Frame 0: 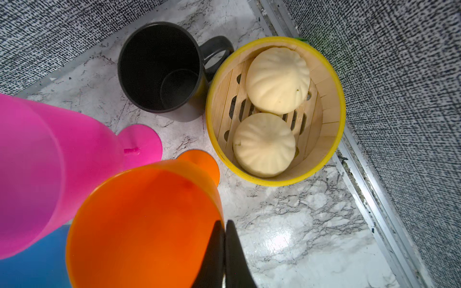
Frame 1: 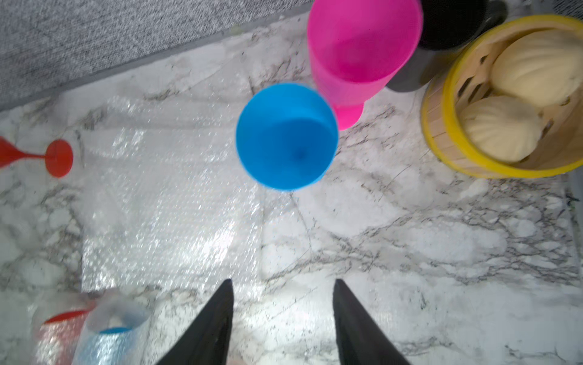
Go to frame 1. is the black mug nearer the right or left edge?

right

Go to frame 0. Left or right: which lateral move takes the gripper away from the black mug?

right

